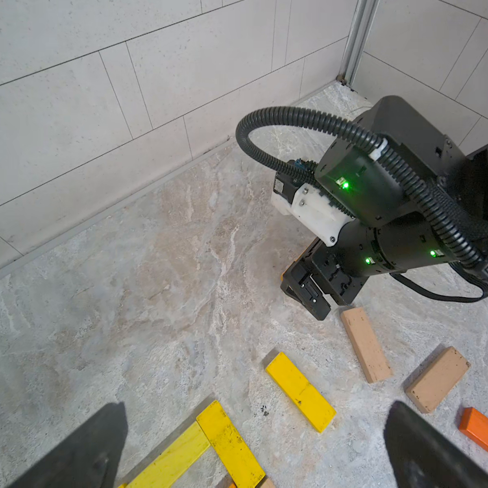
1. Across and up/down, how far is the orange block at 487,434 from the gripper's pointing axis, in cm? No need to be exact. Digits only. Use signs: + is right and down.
+27, +23
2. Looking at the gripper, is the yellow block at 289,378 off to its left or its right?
right
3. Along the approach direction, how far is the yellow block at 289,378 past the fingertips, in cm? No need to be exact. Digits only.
17
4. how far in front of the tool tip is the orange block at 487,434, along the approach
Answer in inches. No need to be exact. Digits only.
5
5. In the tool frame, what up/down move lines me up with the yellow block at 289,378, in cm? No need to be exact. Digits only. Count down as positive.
+18
